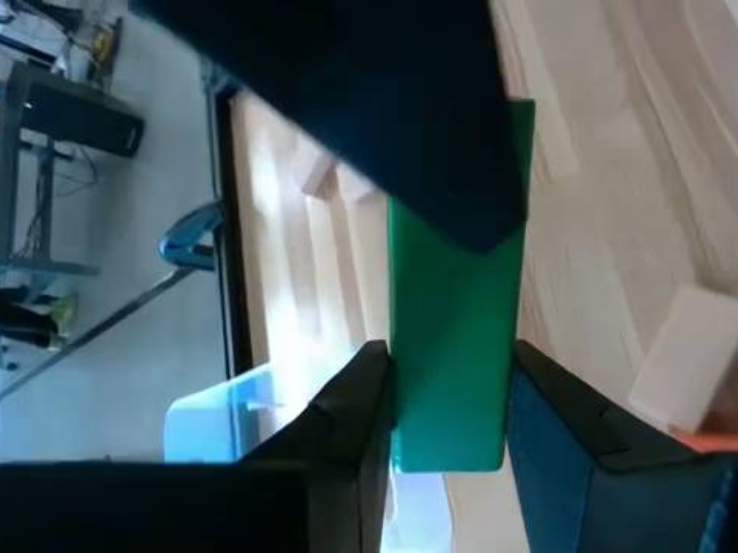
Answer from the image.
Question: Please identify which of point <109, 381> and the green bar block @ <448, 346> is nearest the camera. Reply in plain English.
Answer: Between point <109, 381> and the green bar block @ <448, 346>, the one closer to the camera is the green bar block @ <448, 346>.

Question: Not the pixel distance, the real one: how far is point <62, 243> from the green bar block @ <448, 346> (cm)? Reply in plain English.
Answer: distance from point <62, 243> to the green bar block @ <448, 346> is roughly 426.5 cm

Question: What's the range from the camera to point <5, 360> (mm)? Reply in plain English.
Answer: The distance from the camera to point <5, 360> is 4368 mm.

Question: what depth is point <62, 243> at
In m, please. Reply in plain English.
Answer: The distance between the lens and point <62, 243> is 3.723 m.

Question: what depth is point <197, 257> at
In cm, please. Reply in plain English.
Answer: Point <197, 257> lies at roughly 53.7 cm from the camera.

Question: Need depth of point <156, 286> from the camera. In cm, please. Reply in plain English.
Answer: The depth of point <156, 286> is 265.5 cm.

